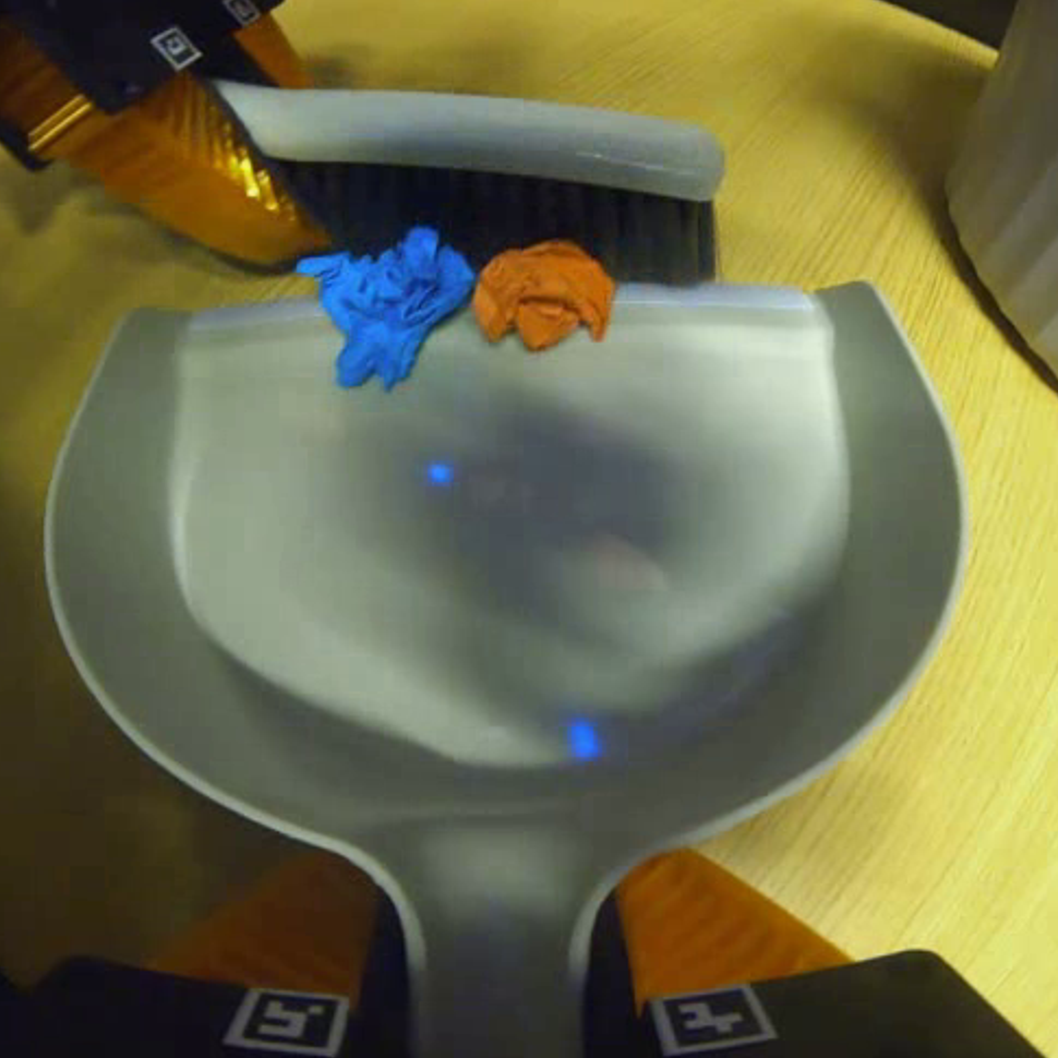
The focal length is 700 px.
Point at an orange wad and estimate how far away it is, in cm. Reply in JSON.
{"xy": [544, 293], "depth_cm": 17.0}
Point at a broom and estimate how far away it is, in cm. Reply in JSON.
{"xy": [489, 151], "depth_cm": 14.7}
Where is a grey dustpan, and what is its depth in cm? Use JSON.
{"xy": [509, 587], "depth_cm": 16.2}
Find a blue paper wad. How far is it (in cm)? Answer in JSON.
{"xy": [387, 304], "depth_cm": 17.7}
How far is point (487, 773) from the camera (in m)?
0.143
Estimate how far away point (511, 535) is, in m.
0.166
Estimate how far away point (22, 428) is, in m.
0.203
